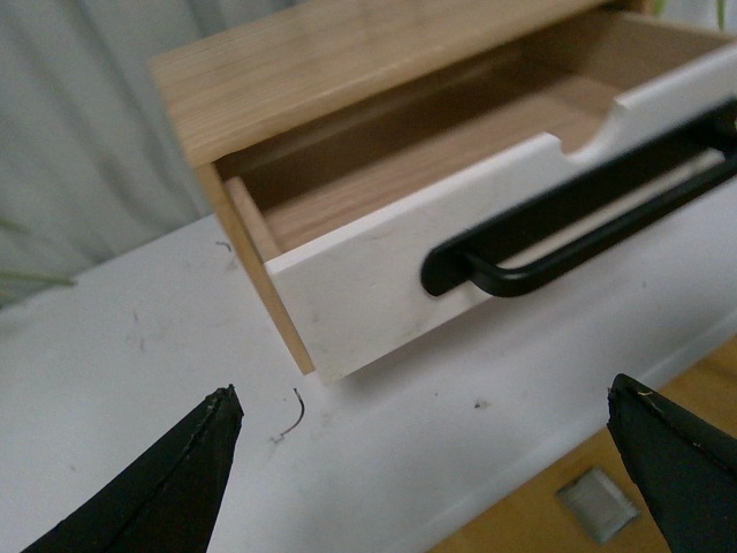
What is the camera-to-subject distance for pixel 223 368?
410 mm

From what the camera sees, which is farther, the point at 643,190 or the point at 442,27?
the point at 442,27

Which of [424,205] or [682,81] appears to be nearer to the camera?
[424,205]

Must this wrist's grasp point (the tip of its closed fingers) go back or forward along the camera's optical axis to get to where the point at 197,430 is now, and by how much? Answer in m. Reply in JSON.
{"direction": "back", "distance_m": 0.019}

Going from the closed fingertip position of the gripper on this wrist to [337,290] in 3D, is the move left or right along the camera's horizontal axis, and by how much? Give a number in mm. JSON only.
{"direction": "left", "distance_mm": 21}

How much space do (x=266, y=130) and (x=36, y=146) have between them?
1.222 ft

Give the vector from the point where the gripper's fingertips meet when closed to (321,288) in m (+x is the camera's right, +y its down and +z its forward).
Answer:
(-0.028, -0.019, 0.084)

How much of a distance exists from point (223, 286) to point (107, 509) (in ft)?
1.458

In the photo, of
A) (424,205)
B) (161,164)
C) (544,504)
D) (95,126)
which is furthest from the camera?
(161,164)

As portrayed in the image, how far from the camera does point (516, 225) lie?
21.2 cm

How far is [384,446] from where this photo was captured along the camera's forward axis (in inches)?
12.78

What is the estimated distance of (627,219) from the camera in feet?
0.655

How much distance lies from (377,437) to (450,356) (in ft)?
0.283

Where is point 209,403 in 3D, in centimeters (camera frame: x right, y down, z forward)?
(-3.1, 2.4, 9.1)

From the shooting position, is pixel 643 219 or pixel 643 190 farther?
pixel 643 190

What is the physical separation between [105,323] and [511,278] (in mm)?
459

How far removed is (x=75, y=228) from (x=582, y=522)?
58.4cm

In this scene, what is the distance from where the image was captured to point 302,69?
29.5cm

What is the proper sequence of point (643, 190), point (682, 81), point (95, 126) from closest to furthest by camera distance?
point (682, 81), point (643, 190), point (95, 126)

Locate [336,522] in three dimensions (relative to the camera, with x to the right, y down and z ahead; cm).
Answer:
(-2.0, 15.4, 29.4)

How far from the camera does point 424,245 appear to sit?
0.651 ft

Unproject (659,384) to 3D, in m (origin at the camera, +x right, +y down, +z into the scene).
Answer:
(0.201, 0.070, 0.314)

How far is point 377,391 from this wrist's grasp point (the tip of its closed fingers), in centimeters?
26.3

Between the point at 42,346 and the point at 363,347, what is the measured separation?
1.446ft

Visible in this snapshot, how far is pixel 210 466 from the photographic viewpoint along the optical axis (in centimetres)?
8.6

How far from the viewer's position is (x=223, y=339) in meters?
0.436

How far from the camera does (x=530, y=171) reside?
0.203 meters
